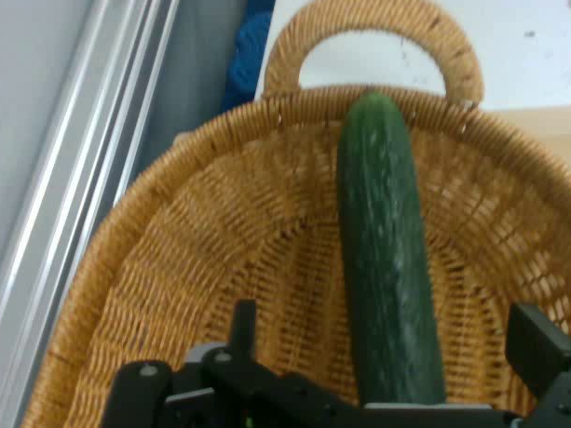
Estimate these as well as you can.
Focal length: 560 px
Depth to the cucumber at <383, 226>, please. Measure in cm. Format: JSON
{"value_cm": 24.0}
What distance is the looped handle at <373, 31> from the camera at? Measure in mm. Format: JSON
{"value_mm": 247}
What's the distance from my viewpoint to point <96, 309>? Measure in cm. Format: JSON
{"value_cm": 28.8}
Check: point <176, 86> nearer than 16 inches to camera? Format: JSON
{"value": false}
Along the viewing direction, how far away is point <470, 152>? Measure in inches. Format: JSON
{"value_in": 11.1}
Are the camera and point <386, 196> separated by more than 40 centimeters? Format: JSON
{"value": false}
